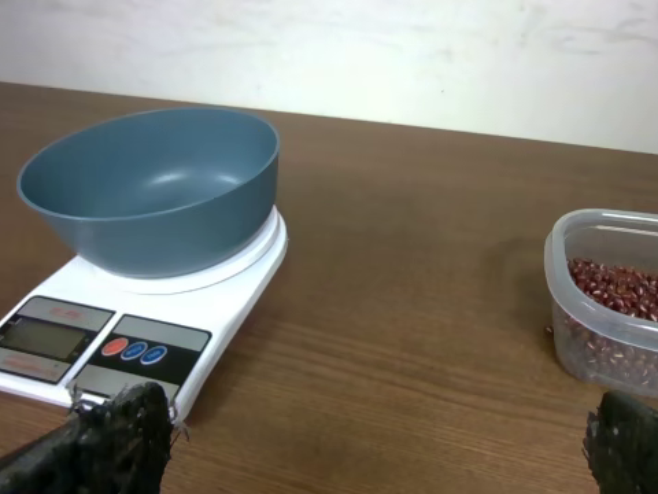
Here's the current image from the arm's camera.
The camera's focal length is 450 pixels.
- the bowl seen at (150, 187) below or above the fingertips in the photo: above
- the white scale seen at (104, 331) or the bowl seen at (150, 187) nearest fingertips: the white scale
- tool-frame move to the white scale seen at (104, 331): left 0.185 m / down 0.100 m / forward 0.168 m
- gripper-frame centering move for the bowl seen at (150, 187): left 0.203 m / down 0.040 m
